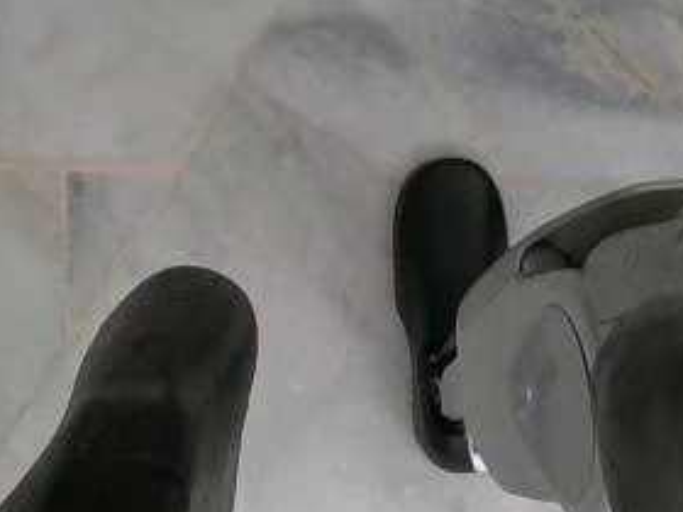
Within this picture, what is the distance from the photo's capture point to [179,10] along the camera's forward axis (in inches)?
24.36

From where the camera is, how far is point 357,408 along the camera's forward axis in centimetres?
64.4

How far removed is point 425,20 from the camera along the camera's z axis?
0.616 m

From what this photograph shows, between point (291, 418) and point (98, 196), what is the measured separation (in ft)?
0.621

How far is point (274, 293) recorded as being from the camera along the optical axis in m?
0.638

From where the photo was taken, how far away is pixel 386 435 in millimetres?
645

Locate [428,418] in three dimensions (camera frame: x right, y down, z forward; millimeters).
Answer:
(55, 103, 622)

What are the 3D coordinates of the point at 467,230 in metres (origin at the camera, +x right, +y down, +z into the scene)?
(0.077, -0.015, 0.609)

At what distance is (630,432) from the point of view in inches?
3.62

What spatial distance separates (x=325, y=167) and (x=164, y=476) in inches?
22.29

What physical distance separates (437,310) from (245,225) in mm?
134

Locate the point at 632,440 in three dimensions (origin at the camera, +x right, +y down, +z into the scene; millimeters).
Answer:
(27, 17, 91)

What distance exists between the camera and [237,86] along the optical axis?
0.623 metres

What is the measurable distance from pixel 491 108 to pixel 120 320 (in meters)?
0.549

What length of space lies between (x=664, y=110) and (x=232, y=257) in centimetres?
28.7

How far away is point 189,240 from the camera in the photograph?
2.084ft

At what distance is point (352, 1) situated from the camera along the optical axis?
2.019ft

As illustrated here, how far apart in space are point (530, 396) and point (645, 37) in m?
0.365
